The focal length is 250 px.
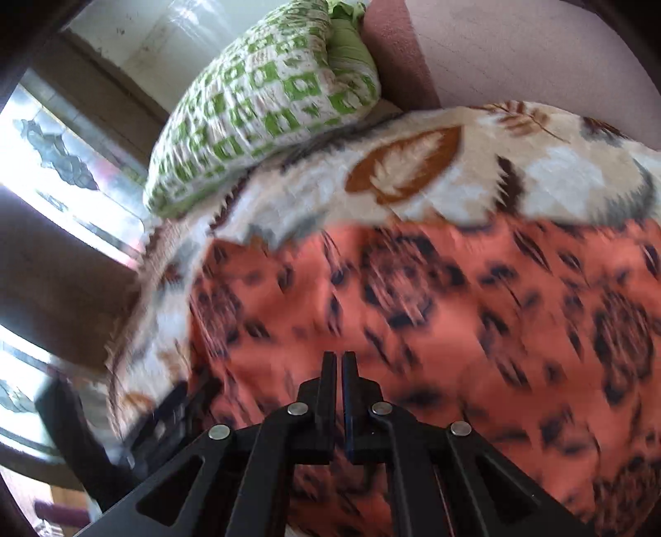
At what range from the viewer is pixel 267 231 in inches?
13.03

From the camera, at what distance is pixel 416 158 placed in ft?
0.90

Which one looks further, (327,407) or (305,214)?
(305,214)

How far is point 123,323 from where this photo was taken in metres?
0.46

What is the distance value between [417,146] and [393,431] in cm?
32.9

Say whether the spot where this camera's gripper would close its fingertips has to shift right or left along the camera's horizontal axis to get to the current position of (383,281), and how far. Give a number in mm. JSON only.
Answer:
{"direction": "right", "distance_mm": 39}

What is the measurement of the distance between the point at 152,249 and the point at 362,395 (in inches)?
26.39

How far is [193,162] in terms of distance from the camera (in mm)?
343

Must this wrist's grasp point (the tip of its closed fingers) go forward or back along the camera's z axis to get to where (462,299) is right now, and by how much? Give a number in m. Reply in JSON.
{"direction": "forward", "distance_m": 0.043}

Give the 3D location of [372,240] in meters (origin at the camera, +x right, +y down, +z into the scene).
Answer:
(0.033, -0.045, 0.221)

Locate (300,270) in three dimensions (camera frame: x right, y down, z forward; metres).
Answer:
(-0.032, -0.019, 0.238)

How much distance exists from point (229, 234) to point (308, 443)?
0.38 meters

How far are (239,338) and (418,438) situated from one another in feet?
0.66

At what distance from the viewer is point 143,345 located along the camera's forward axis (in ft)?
1.28

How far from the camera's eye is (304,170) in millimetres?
344

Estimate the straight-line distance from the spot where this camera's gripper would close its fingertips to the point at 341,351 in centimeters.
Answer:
6.1

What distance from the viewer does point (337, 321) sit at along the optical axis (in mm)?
202

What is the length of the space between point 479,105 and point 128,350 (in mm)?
802

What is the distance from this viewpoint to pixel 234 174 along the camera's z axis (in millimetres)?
361

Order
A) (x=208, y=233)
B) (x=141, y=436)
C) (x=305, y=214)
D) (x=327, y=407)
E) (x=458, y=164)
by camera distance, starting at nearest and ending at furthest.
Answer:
(x=327, y=407)
(x=141, y=436)
(x=458, y=164)
(x=305, y=214)
(x=208, y=233)

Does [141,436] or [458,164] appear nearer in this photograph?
[141,436]

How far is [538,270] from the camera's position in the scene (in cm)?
15.0

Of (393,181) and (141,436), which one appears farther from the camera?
(393,181)

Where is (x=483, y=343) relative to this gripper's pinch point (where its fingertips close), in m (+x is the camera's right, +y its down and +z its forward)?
(0.102, 0.000, 0.023)

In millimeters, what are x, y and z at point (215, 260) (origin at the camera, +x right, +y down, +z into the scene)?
(-138, -35, 269)

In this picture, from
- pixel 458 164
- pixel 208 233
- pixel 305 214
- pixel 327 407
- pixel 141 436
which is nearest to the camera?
pixel 327 407

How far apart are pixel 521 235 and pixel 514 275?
4.2cm
